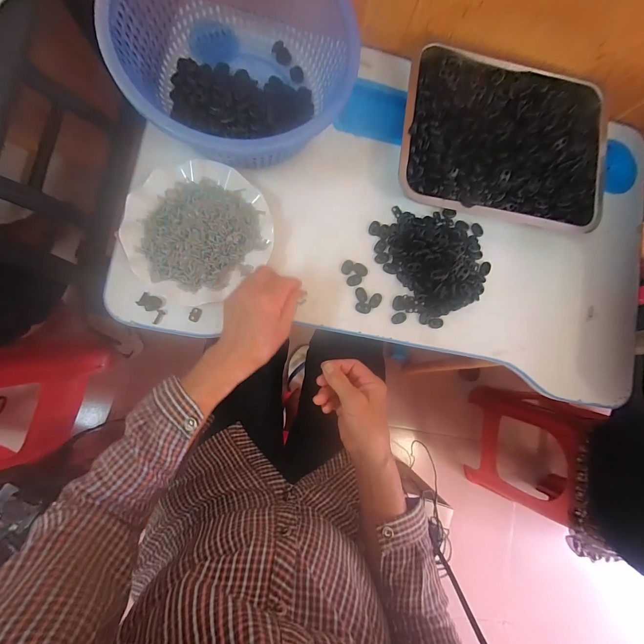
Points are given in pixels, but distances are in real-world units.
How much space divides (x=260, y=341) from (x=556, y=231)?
1.536 feet

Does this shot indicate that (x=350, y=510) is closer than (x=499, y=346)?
Yes

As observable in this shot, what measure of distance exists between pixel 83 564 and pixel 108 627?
0.172 feet

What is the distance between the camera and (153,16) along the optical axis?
1.252 ft

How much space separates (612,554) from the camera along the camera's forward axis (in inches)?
26.30

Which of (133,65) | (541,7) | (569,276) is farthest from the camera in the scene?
(569,276)

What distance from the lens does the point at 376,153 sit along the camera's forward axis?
0.464 m

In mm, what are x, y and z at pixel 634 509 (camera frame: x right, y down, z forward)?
(628, 377, 617)

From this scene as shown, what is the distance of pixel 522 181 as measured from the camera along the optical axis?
44.7 centimetres

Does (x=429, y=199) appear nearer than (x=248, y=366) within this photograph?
No

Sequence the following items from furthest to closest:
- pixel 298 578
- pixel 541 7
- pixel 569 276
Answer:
pixel 569 276 → pixel 541 7 → pixel 298 578

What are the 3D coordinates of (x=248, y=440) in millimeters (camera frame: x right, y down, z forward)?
(-111, 178, 464)

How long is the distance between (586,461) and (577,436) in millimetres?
54

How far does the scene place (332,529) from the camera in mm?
359

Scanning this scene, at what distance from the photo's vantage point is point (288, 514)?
349mm

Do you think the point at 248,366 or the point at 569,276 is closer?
the point at 248,366

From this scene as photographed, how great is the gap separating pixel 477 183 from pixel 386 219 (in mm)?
132

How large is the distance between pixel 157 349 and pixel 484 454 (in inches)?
45.35

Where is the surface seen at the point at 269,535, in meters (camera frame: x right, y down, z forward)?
(-0.054, 0.221, 0.318)

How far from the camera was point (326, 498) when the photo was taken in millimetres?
411

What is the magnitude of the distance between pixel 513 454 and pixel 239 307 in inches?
52.63

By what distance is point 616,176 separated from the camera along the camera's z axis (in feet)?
1.697

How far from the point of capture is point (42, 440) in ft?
2.544
